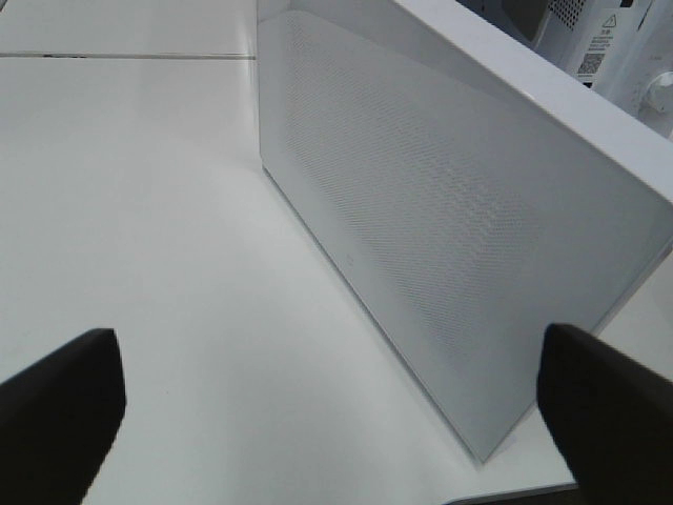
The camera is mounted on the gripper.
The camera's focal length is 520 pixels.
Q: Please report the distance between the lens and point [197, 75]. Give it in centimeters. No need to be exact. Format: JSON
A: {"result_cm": 65}
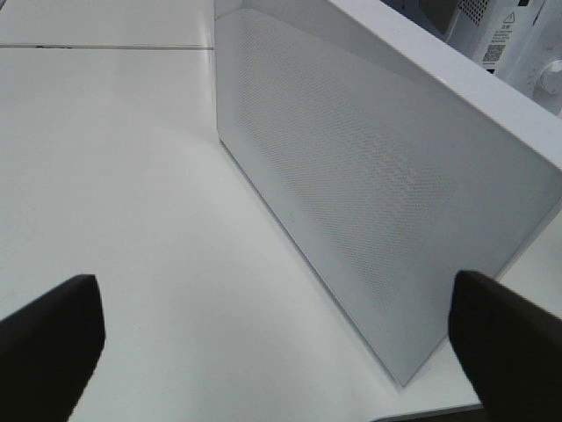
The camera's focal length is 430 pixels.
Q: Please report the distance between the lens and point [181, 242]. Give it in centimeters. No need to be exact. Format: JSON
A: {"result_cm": 44}
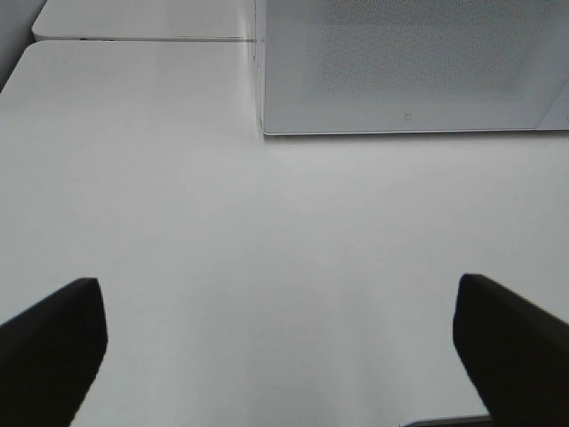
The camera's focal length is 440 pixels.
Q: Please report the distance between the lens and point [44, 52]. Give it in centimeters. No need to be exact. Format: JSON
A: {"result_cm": 63}
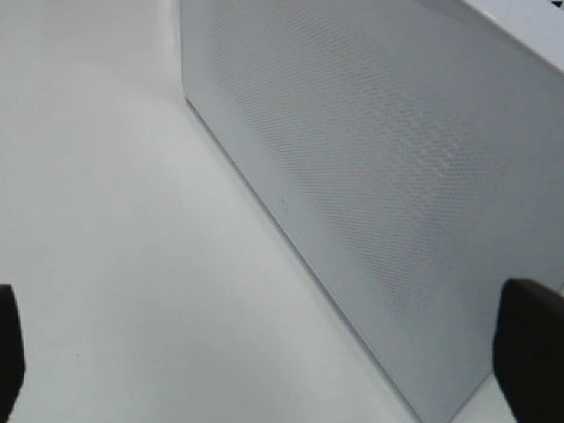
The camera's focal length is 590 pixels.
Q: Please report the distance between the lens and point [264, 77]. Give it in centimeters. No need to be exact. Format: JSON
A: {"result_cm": 38}
